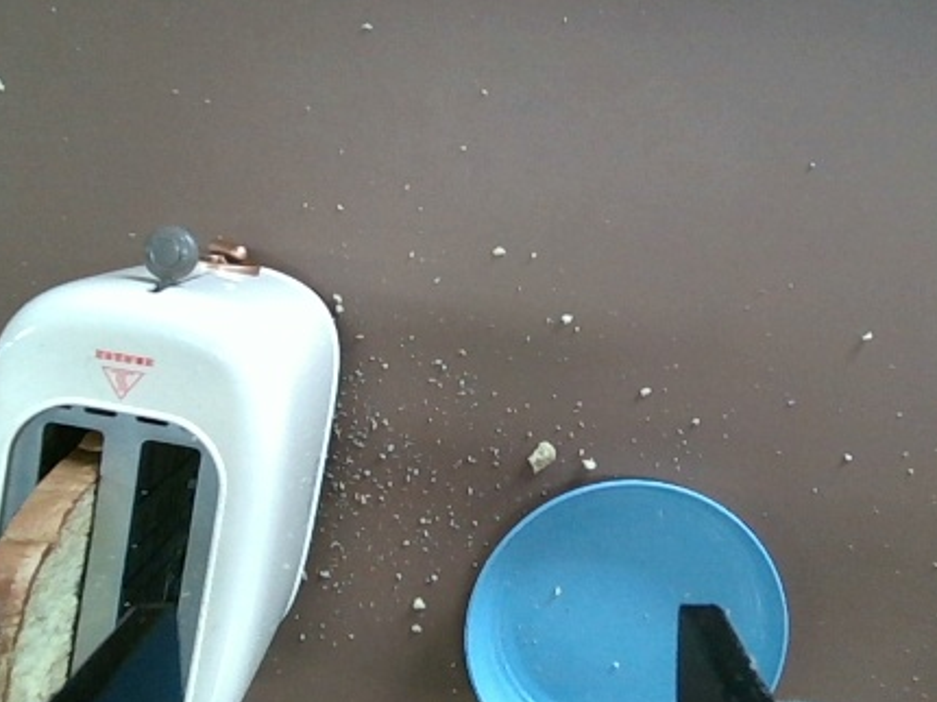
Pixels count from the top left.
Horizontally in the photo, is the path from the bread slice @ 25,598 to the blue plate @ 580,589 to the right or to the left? right
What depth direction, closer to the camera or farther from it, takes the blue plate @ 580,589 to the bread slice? closer
